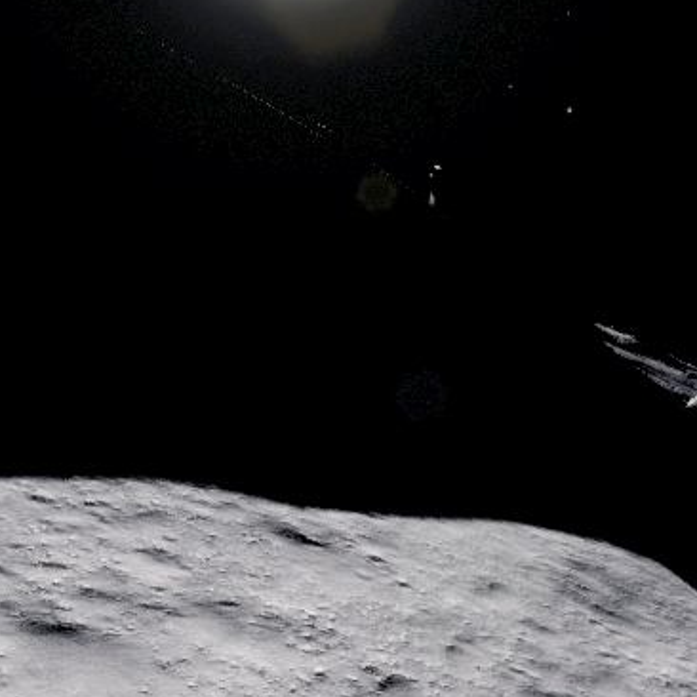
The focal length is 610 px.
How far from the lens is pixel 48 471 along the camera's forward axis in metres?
9.67

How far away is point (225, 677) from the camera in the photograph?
661 cm

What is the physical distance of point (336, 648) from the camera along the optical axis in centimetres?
762

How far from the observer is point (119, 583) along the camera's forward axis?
7.59m

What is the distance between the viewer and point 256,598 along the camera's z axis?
8125 millimetres

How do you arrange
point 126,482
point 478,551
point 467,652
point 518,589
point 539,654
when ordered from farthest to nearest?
point 478,551 → point 518,589 → point 126,482 → point 539,654 → point 467,652

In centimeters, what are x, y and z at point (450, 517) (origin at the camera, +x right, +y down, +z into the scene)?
(231, 368, 1363)

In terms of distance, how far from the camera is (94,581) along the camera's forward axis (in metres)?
7.48

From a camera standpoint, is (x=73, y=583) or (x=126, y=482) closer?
(x=73, y=583)

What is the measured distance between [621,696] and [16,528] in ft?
27.1

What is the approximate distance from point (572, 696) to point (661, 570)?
9375 millimetres

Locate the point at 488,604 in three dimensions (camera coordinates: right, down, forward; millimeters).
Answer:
(2286, 4060, 10017)

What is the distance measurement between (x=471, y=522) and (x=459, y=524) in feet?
1.60

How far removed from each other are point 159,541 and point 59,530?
1216 mm

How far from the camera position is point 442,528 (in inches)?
504

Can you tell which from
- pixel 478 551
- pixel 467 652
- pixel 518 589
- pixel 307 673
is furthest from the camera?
pixel 478 551

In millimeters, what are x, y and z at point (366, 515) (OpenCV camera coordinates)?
(424, 3175, 12047)

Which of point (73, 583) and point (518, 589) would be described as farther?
point (518, 589)

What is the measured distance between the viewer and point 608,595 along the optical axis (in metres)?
12.4

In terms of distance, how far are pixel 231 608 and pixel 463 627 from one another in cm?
339

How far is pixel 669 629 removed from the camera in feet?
39.0

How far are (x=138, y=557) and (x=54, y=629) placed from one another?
1.70m
